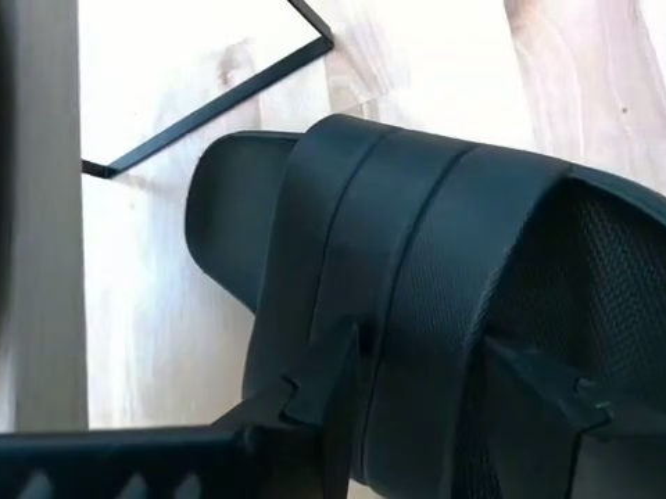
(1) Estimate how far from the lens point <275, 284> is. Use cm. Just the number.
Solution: 13.1
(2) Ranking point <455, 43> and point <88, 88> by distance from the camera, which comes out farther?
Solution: point <88, 88>
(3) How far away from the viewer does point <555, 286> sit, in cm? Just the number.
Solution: 10.5
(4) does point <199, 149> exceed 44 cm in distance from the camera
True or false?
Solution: False.
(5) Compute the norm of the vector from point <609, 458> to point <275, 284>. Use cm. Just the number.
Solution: 9.6
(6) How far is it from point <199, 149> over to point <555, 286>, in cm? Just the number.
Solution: 22.5
